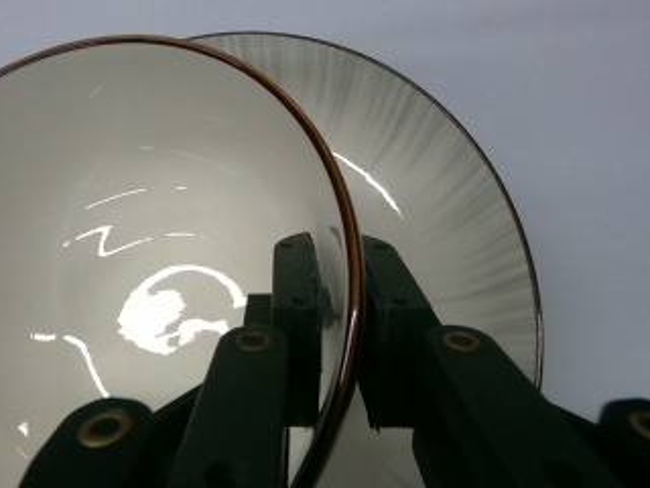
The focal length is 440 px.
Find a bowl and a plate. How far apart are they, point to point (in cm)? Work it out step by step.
Bowl: at (66, 204), depth ≈ 10.9 cm
Plate: at (429, 153), depth ≈ 12.8 cm
Offset across the image ≈ 9.7 cm
Depth offset = 12.8 - 10.9 = 1.9 cm
Distance = √(offset across the image² + depth offset²) = √(9.7² + 1.9²) = 9.9 cm
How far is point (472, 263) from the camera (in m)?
0.122
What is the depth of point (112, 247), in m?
0.123
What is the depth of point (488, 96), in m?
0.152
